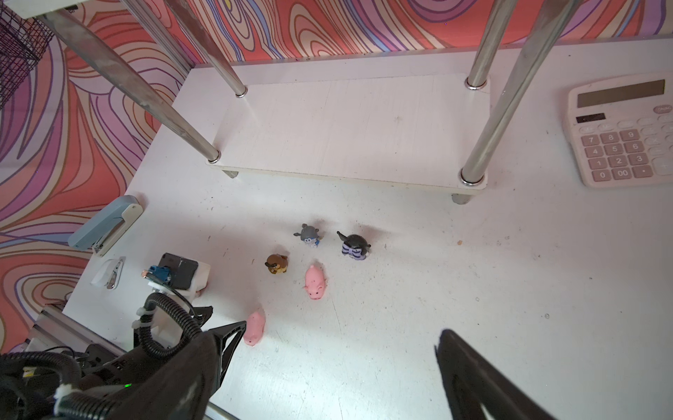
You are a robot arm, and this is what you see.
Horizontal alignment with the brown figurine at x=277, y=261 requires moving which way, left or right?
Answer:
Left.
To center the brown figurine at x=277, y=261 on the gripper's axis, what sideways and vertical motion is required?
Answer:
Left: 84 mm; down: 165 mm.
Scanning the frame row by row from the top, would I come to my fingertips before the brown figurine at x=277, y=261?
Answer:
No.
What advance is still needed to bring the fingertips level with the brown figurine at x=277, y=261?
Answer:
259 mm.
